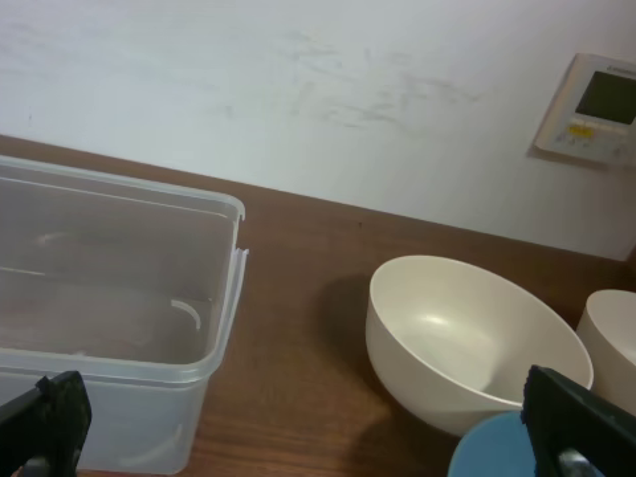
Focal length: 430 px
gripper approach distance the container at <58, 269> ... 9.5 inches
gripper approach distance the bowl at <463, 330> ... 10.2 inches
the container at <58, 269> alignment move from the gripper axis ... 7.9 inches to the left, then 4.0 inches down
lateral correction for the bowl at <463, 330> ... right
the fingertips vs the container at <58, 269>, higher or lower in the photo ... lower
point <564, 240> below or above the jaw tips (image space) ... above
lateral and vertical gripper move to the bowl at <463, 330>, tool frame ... 6.1 inches to the right, then 6.9 inches down
